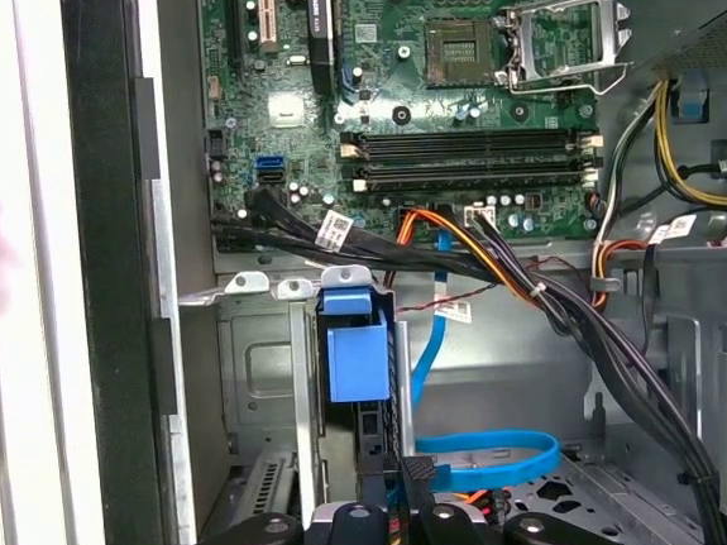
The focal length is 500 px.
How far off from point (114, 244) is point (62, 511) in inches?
3.49

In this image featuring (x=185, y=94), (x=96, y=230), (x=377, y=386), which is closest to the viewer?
(x=96, y=230)

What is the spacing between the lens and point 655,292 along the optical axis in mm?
268

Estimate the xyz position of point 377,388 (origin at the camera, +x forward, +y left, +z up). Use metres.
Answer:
(0.175, -0.005, -0.041)

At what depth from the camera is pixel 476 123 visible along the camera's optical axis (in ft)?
1.042

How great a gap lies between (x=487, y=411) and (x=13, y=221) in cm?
29.1

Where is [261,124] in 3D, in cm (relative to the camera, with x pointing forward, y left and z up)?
(30.9, 6.3, 9.0)

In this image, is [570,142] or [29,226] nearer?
[29,226]

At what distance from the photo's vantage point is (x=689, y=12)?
0.814ft

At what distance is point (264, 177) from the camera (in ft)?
1.001

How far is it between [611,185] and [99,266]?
0.295m

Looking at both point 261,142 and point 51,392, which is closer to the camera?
point 51,392

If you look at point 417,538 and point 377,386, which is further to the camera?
point 377,386

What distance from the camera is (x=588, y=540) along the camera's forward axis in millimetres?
101

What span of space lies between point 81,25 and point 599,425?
14.16 inches

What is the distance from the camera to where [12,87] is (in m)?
0.152

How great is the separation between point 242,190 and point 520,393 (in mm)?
227

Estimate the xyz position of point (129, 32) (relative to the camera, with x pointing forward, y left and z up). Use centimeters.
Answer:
(15.5, 7.2, 7.4)

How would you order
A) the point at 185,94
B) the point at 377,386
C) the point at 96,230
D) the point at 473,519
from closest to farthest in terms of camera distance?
the point at 473,519 < the point at 96,230 < the point at 377,386 < the point at 185,94

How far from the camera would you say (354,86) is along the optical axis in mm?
312

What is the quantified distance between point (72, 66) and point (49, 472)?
0.127m

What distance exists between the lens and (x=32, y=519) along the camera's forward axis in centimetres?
15.8

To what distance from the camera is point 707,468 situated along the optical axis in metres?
0.206
